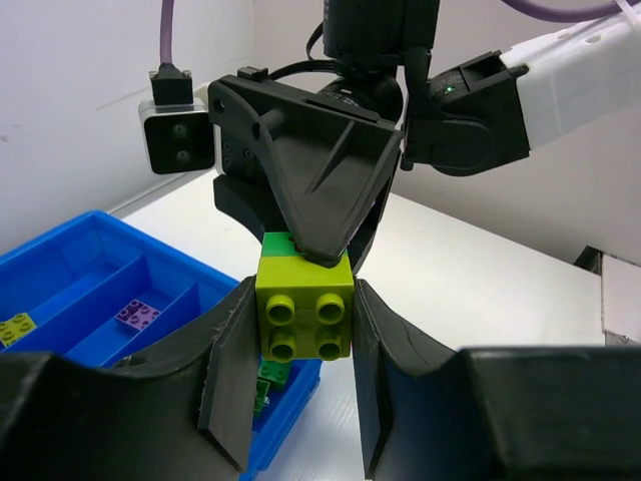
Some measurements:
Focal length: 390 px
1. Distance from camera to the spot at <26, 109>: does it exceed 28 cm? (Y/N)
Y
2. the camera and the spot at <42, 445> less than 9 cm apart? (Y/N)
Y
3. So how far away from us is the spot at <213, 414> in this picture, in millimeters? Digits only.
80
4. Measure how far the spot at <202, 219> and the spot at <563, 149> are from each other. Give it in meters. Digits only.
0.596
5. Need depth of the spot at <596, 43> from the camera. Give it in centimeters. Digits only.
22.3
